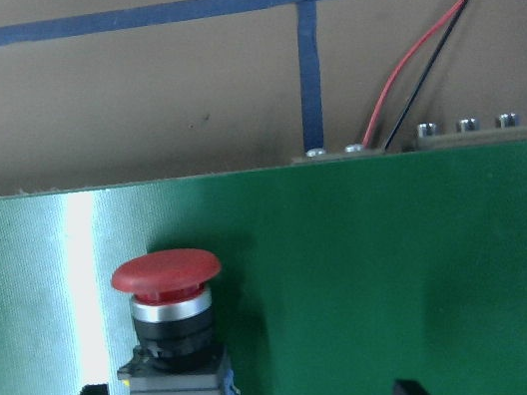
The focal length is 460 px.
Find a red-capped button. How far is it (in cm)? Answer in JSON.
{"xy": [162, 277], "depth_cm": 15.8}
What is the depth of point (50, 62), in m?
0.257
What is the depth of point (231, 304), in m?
0.186
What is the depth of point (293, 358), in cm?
18.4
